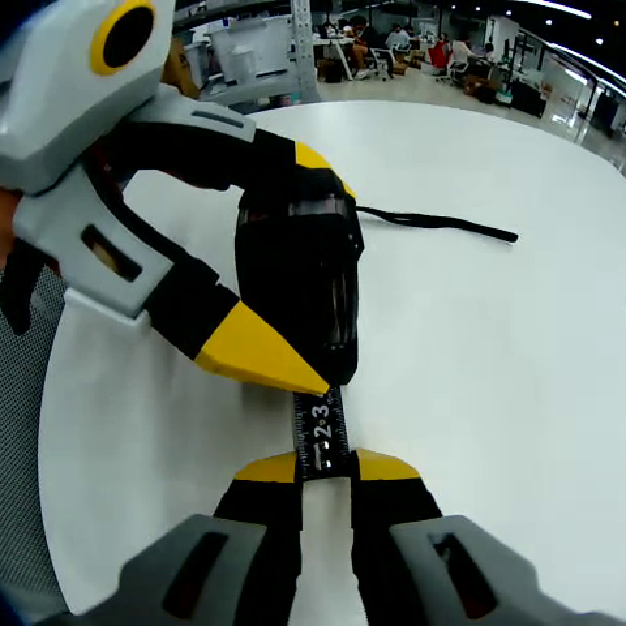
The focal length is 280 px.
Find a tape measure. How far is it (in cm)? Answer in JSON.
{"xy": [321, 444], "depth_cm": 11.4}
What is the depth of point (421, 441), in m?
0.125
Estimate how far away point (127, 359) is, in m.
0.156
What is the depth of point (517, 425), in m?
0.122
